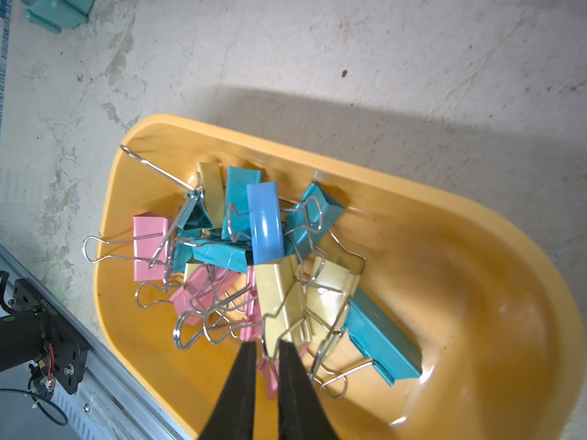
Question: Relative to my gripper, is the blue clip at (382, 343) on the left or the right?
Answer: Right

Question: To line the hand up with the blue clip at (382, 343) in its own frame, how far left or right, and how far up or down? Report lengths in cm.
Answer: 6.4 centimetres to the right; 3.3 centimetres down

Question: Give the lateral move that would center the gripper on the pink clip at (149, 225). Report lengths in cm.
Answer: 9.2 centimetres to the left

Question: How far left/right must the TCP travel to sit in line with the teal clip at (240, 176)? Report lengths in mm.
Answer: 21 millimetres to the left

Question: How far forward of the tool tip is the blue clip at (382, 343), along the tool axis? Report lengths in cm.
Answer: 3.3 centimetres

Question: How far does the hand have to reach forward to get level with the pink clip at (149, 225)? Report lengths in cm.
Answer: 10.6 centimetres

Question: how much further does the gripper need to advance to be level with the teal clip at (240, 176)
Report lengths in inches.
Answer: 4.3 inches

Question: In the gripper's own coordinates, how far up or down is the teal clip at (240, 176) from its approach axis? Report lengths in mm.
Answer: 33 millimetres up

